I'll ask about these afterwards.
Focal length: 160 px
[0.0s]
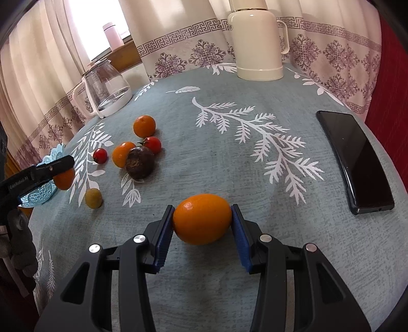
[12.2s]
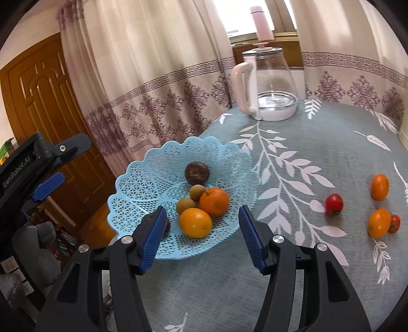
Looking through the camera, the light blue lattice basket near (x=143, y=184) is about 26.4 centimeters away.
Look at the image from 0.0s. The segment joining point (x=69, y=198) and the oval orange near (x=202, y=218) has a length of 28.0 centimeters.
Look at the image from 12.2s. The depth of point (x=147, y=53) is 57.1 centimeters.
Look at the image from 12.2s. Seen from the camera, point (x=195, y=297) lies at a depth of 13.1 centimeters.
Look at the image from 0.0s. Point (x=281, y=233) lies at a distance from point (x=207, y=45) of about 61.1 centimeters.
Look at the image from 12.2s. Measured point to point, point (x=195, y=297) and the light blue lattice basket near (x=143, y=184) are 20.2 centimeters apart.
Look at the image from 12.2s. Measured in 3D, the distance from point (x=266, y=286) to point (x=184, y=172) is 21.2 centimeters.
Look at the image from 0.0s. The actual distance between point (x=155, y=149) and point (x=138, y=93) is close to 41.3 centimeters.
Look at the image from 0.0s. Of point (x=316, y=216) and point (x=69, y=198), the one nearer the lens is point (x=316, y=216).
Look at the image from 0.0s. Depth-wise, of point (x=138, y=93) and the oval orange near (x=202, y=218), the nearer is the oval orange near (x=202, y=218).
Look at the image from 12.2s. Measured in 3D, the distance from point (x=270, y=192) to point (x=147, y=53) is 77.4 centimeters.
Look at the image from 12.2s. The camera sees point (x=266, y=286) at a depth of 12.1 centimeters.
